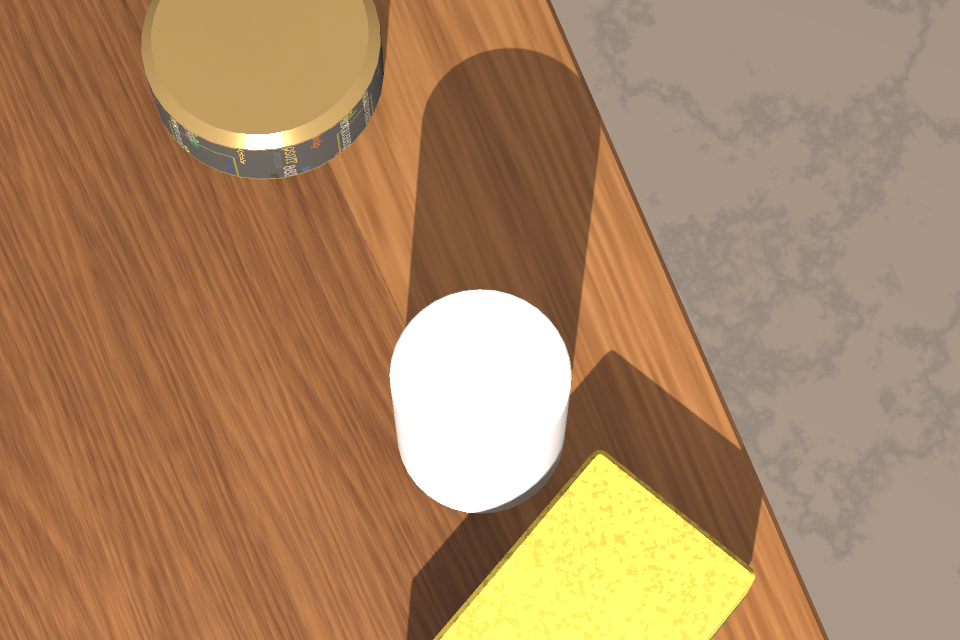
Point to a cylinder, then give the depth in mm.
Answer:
(480,399), 717 mm

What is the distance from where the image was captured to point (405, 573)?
30.20 inches

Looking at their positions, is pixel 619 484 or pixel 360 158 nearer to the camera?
pixel 619 484

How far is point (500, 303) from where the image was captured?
728 mm

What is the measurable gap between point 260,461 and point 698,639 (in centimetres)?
16.5

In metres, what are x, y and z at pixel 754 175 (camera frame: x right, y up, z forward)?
(0.203, 0.107, 1.665)

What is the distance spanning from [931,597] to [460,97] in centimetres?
84.9

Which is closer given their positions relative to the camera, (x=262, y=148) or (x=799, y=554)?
(x=262, y=148)

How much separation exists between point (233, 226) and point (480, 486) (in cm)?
14.3

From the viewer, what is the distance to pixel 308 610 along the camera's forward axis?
2.503ft

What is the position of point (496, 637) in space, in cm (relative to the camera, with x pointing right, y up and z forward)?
(0.5, -10.3, 73.1)

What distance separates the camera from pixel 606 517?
744mm

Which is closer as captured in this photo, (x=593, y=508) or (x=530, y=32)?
(x=593, y=508)

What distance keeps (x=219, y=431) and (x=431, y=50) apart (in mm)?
164

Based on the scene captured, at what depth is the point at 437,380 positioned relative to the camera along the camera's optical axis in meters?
0.719

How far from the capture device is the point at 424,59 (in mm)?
830

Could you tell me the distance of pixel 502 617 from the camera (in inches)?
28.85

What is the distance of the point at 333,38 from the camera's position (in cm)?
79.4
